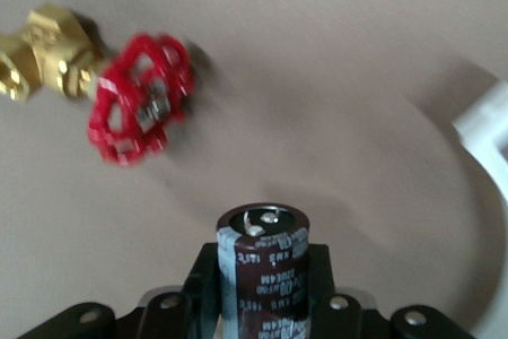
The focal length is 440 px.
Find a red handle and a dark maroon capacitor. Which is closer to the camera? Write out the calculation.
Red handle: at (143, 86), depth ≈ 15.1 cm
Dark maroon capacitor: at (261, 237), depth ≈ 13.0 cm
Compare the depths: 13.0 < 15.1
Closer to the camera: dark maroon capacitor
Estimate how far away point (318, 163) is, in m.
0.187
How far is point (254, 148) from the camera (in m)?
0.190
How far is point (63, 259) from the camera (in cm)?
22.1
